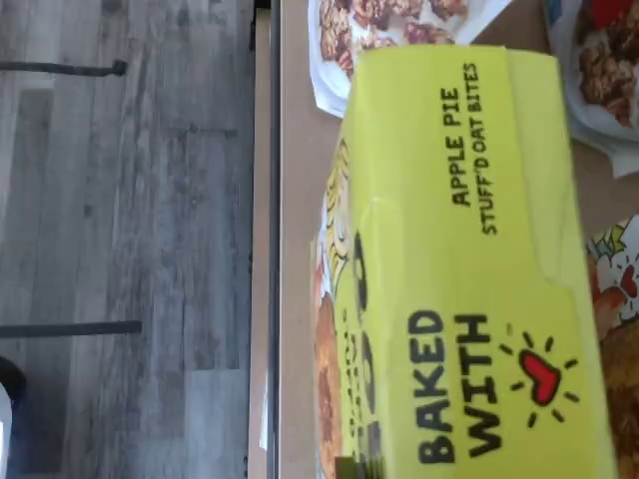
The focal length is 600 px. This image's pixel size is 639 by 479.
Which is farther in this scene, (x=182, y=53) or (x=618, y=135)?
(x=182, y=53)

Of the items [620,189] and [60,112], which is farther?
[60,112]

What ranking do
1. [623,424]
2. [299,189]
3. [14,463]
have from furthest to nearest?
[14,463]
[299,189]
[623,424]

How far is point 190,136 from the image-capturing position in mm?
1068

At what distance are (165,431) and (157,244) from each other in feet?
0.978

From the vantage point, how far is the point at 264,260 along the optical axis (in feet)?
3.096

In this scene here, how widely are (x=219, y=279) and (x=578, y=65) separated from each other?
77.3 cm

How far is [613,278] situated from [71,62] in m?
1.071

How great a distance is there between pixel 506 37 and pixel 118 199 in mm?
816

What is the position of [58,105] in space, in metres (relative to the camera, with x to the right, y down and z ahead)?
(-0.468, -0.252, 1.052)

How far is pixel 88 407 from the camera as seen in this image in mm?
915

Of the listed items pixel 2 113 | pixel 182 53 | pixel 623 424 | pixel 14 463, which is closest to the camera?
pixel 623 424

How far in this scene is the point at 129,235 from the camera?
3.282ft

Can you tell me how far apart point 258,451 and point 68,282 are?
40.5 centimetres

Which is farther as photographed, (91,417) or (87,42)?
(87,42)

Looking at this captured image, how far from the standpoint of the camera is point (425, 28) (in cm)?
22.1

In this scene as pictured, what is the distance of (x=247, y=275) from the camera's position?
1010 mm

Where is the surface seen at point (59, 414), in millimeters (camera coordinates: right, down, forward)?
(-402, 245, 907)

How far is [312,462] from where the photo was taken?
0.839 feet

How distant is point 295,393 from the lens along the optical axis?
0.861 feet

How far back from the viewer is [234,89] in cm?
110.9

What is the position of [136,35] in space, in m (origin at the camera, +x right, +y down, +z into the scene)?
(-0.352, -0.395, 1.114)

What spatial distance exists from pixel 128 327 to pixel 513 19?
78.7 cm
